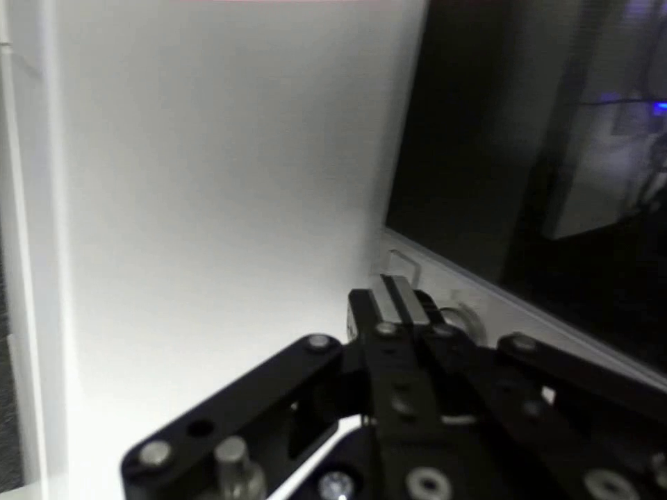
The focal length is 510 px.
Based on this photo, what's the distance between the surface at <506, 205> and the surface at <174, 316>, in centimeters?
Approximately 18.5 centimeters.
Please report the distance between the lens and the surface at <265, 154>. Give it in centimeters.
26.9 centimeters.
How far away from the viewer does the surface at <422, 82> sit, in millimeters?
About 307 millimeters.
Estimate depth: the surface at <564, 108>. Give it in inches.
It's about 9.6 inches away.
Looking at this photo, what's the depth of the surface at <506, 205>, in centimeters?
Depth: 26.8 centimeters.
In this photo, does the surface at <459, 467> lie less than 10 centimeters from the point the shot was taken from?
Yep.
